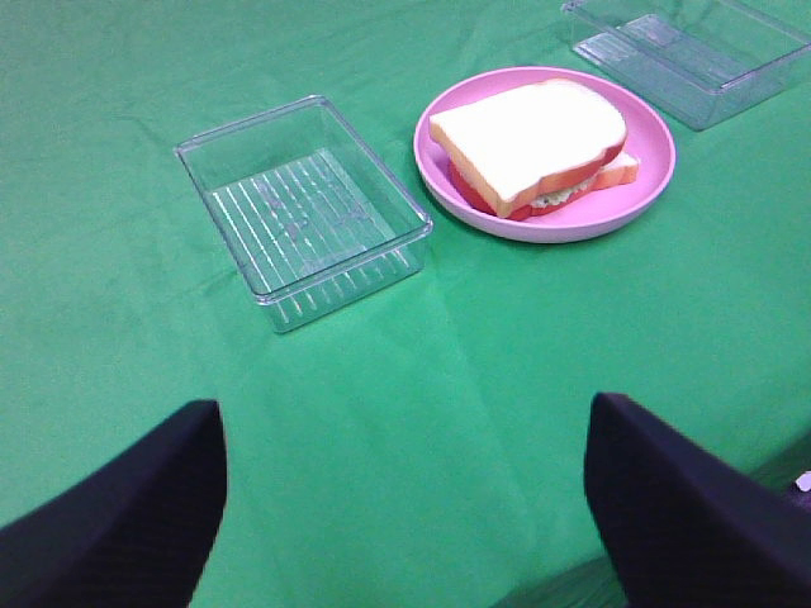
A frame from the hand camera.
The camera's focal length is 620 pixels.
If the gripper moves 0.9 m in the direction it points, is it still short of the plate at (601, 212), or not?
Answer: no
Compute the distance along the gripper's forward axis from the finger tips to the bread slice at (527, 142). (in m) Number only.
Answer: 0.388
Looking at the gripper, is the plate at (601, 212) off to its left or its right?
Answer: right
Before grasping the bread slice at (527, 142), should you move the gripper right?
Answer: yes
